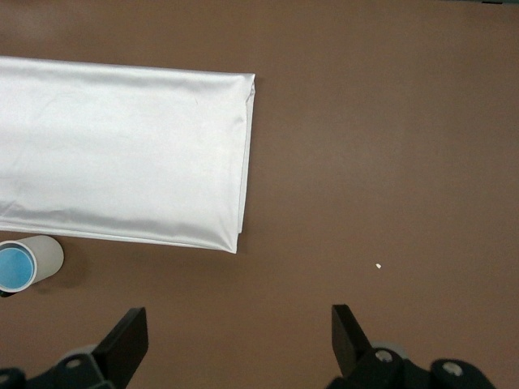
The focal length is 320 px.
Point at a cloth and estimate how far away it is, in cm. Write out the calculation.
Location: (117, 153)
Edges: (115, 239), (127, 66)
Size in pixels = √((127 - 115)² + (239 - 66)²) = 173 px
Actual size ≈ 34.6 cm
Distance from the camera = focal length · actual size / size in pixels = 320 · 34.6 / 173 = 64.0 cm
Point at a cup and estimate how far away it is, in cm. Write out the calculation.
Location: (29, 259)
Edges: (26, 238), (33, 283)
Size in pixels = √((33 - 26)² + (283 - 238)²) = 46 px
Actual size ≈ 8.4 cm
Distance from the camera = focal length · actual size / size in pixels = 320 · 8.4 / 46 = 58.4 cm
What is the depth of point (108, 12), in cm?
62.1
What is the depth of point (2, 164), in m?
0.64
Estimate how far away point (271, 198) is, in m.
0.62
